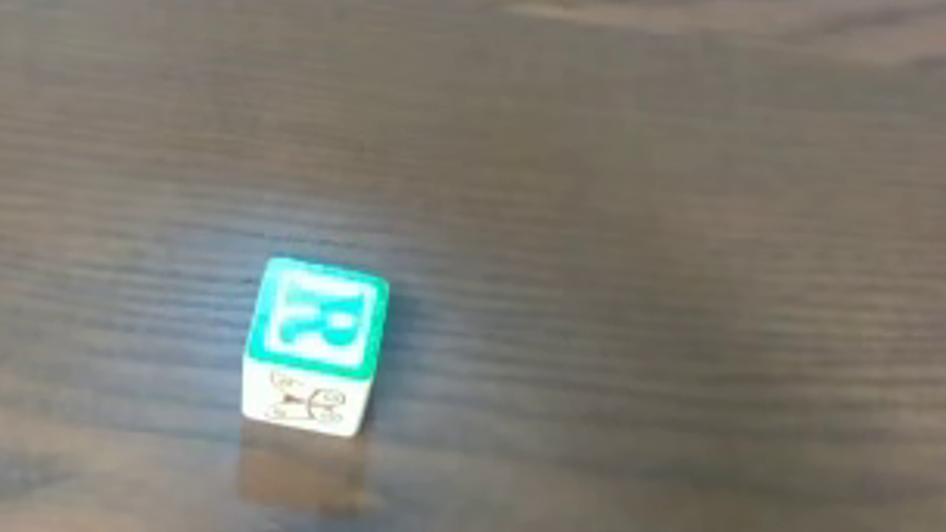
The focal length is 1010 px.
Prompt: What's the distance to the cube @ (318,312) from the camera position? Tell me briefly.
Response: About 23.8 cm from the camera.

Prompt: I'd like to know the width of the cube @ (318,312). Answer in a sentence.
Response: My estimate is 2.9 cm.

